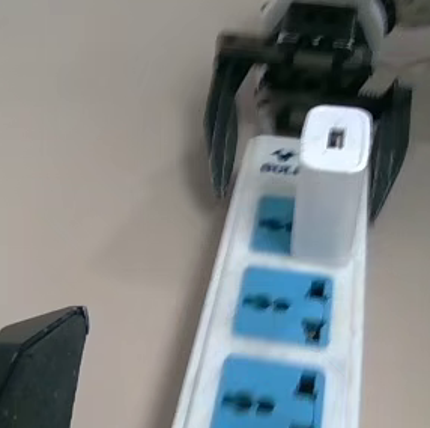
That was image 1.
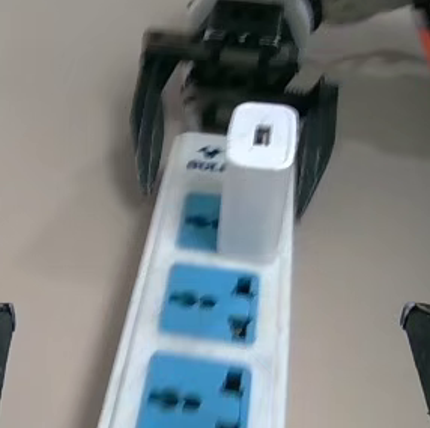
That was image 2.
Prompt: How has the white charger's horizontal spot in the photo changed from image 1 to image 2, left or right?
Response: left

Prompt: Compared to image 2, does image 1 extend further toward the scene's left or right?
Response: left

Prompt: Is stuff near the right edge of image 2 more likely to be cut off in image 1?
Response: yes

